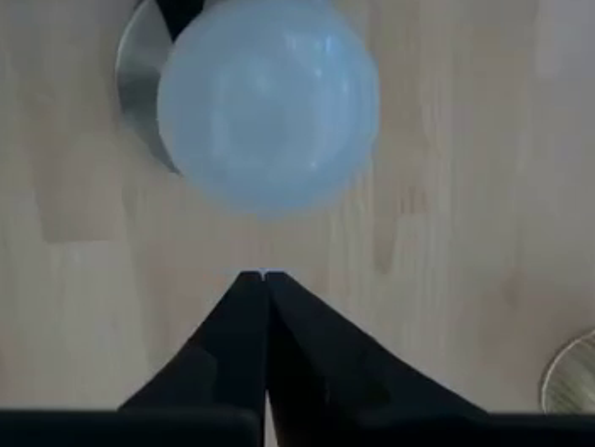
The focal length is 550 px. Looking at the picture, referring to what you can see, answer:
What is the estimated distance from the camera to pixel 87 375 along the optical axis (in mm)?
299

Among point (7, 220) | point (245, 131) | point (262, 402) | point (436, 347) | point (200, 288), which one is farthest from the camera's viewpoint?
point (436, 347)

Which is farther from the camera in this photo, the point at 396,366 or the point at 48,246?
the point at 48,246

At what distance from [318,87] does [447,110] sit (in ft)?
0.608

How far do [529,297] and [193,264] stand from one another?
200mm

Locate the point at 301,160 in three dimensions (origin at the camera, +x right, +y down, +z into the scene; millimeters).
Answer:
(1, -16, 139)

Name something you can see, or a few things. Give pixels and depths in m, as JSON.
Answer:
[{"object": "globe", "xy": [266, 102], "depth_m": 0.133}]

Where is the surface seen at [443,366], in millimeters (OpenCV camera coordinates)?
(85, 85, 350)

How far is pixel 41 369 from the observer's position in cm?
29.2

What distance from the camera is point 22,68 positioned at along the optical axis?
9.58 inches

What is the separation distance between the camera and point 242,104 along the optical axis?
0.133 m

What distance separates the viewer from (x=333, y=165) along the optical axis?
14.1 centimetres

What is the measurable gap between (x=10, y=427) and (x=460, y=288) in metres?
0.325

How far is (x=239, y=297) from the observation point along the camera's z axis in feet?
0.300

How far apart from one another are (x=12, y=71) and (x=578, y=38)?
0.956 feet

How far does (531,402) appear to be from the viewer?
37.1 centimetres

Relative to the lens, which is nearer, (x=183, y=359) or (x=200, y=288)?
(x=183, y=359)

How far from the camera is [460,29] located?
11.45 inches
